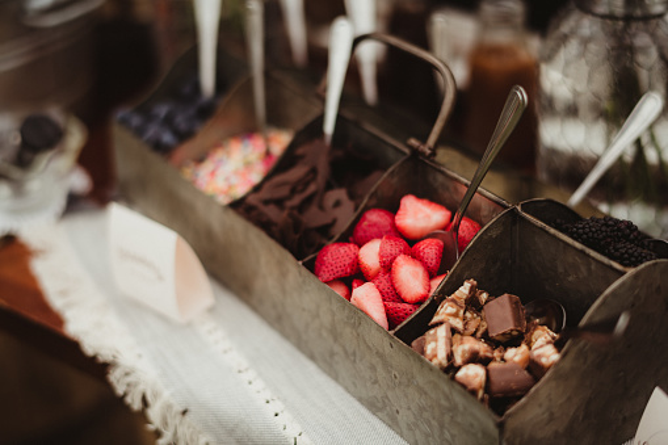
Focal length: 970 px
**What would the sliced strawberry at 420,217 measure tip to tip? Answer in centimetres. Answer in a sentence.**
At full length, the sliced strawberry at 420,217 measures close to 3.7 centimeters.

**Determine whether the pile of strawberries at 391,259 or the candy sprinkle pile at 236,164 is closer to the camera. Answer in a sentence.**
Out of the pile of strawberries at 391,259 and the candy sprinkle pile at 236,164, closest to the camera is the pile of strawberries.

**Compute the norm of the vector from the serving spoon in bin at 480,172 to the chopped chocolate piece at 504,318. Answer in centimetres. Answer in a sentence.**
In the real scene, the serving spoon in bin at 480,172 and the chopped chocolate piece at 504,318 are separated by 9.1 centimeters, point to point.

**Does the sliced strawberry at 420,217 measure less than 1 centimeter from side to side? (Y/N)**
N.

